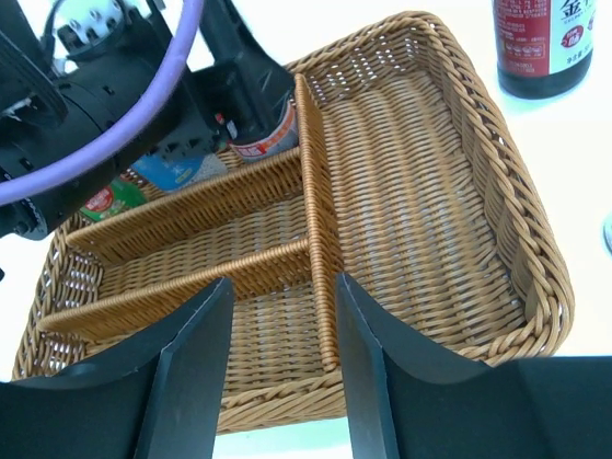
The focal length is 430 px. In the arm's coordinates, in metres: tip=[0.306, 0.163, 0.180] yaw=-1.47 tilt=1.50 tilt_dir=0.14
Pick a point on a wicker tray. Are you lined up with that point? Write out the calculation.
Wicker tray: pixel (447, 239)
Going straight down, the gripper lands at: (402, 389)
Error right in the image ≈ 0.046 m
Error up in the image ≈ 0.095 m
Image right, in the arm's axes = (cos(yaw), sin(yaw)) = (cos(-1.47), sin(-1.47)) = (0.101, -0.995)
Image up, in the arm's axes = (-sin(yaw), cos(yaw)) = (0.995, 0.101)
Move = error right * image right + error up * image up = 0.046 * (0.101, -0.995) + 0.095 * (0.995, 0.101) = (0.099, -0.036) m
Goal = tip + move = (0.306, 0.163) + (0.099, -0.036) = (0.405, 0.127) m
Distance to move = sqrt(0.099^2 + (-0.036)^2) = 0.105 m
Lined up (within 0.02 m)? 0.105 >= 0.02, so no
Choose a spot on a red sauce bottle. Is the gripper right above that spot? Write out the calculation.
Red sauce bottle: pixel (542, 0)
Going straight down, the gripper lands at: (402, 389)
Error right in the image ≈ 0.140 m
Error up in the image ≈ 0.195 m
Image right, in the arm's axes = (cos(yaw), sin(yaw)) = (cos(-1.47), sin(-1.47)) = (0.101, -0.995)
Image up, in the arm's axes = (-sin(yaw), cos(yaw)) = (0.995, 0.101)
Move = error right * image right + error up * image up = 0.140 * (0.101, -0.995) + 0.195 * (0.995, 0.101) = (0.208, -0.120) m
Goal = tip + move = (0.306, 0.163) + (0.208, -0.120) = (0.514, 0.043) m
Distance to move = sqrt(0.208^2 + (-0.120)^2) = 0.240 m
Lined up (within 0.02 m)? 0.240 >= 0.02, so no
